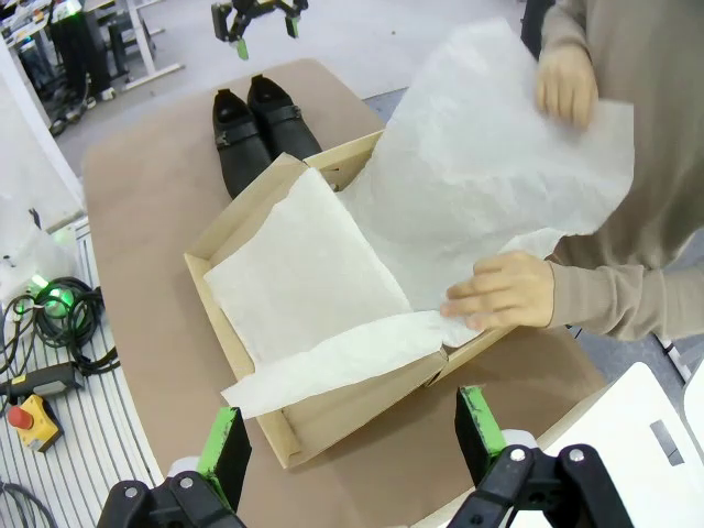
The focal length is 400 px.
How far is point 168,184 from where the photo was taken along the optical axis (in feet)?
2.208

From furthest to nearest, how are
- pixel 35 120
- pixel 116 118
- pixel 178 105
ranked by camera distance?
1. pixel 116 118
2. pixel 35 120
3. pixel 178 105

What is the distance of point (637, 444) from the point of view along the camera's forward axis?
0.374 metres

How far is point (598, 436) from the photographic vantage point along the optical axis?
38.8 centimetres

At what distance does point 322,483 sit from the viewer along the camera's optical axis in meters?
0.440

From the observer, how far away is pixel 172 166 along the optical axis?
696mm

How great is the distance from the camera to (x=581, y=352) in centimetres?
52.4

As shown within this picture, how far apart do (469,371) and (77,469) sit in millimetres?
684

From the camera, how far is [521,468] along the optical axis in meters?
0.086

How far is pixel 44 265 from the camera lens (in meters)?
0.631

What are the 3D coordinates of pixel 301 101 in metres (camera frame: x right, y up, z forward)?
(-0.109, 0.366, 0.793)

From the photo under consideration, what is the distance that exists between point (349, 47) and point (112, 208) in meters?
2.614

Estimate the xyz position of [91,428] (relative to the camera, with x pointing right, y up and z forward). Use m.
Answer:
(-0.470, -0.279, 0.570)

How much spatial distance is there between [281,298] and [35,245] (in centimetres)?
54.0

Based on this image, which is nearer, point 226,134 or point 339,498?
point 339,498

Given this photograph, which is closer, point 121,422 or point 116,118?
point 121,422

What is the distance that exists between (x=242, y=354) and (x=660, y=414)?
21.12 inches
